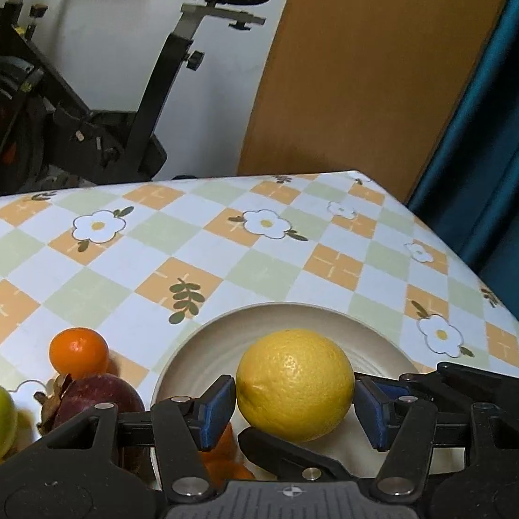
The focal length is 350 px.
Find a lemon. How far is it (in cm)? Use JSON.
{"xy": [293, 380], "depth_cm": 13.9}
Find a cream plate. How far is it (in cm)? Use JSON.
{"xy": [212, 352], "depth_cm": 22.9}
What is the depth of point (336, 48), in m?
0.424
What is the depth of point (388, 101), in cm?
48.4
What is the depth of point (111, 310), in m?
0.244
